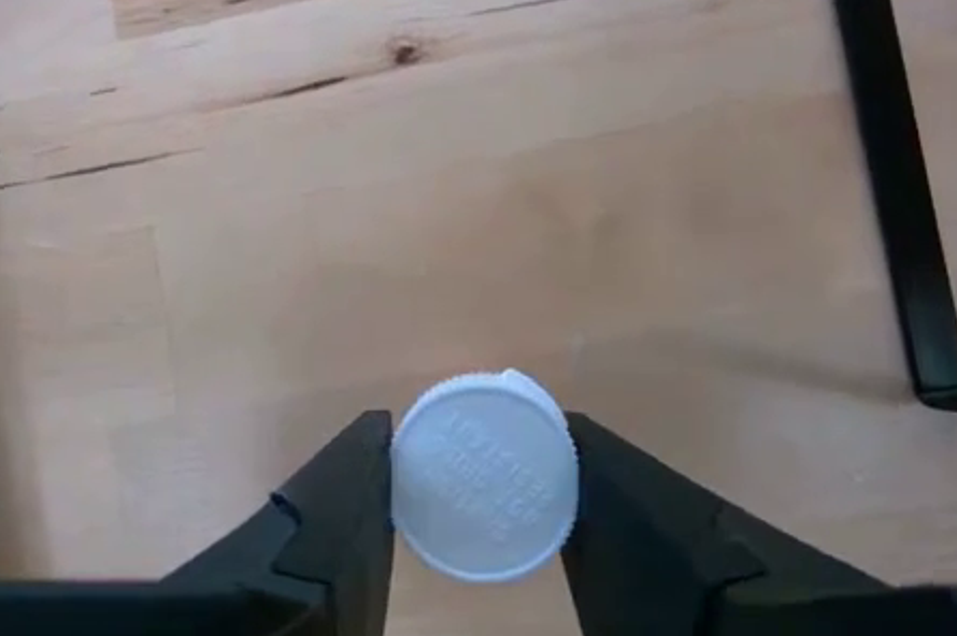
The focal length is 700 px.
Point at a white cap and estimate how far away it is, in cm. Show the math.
Pixel: (480, 478)
Opposite edges: (486, 372), (486, 581)
Size in the image = 581 - 372 = 209 px
Physical size ~ 2.7 cm
Depth = focal length * physical size / size in the image = 700 * 2.7 / 209 = 9.0 cm
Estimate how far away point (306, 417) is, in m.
0.155
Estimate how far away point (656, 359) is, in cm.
15.0
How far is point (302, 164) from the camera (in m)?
0.157
